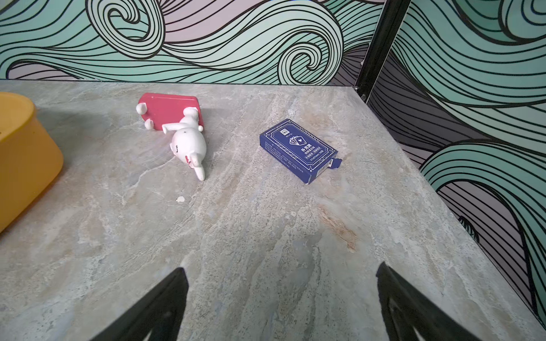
Lateral offset, tool tip to the navy card packet? Just about 0.026 metres to the right.
Along the approach direction, how far must the gripper still advance to reach the navy card packet? Still 0.179 metres.
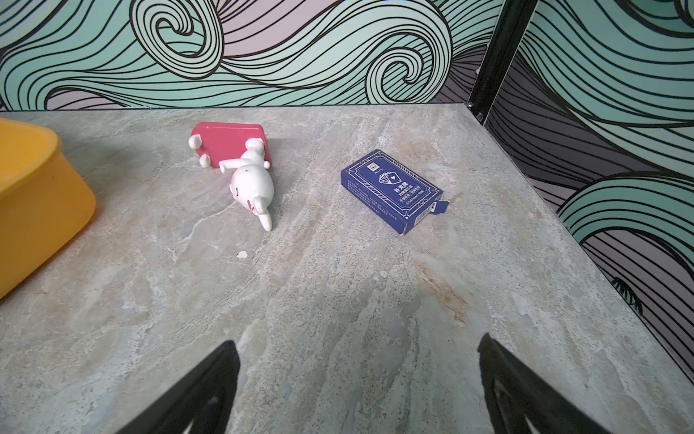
Lateral offset, tool tip to the card box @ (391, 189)? Just about 0.038 metres to the right.
Along the approach direction, how far must the gripper still advance to reach the card box? Still 0.175 metres.
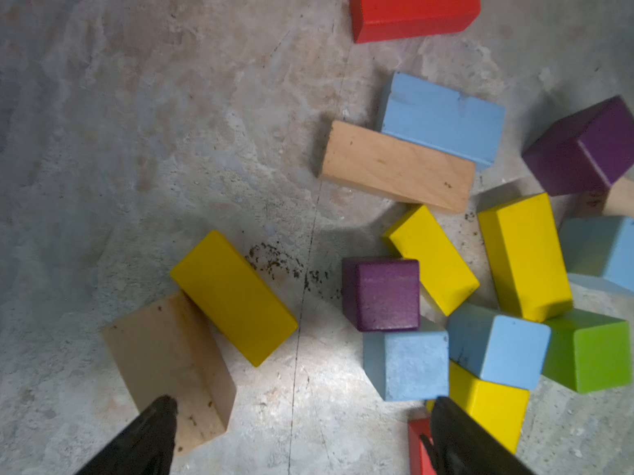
Lateral offset, tool tip to the purple wooden cube? Just about 0.034 metres to the right.
Along the approach direction, how far must the gripper still advance to reach the purple wooden cube? Still 0.037 metres.
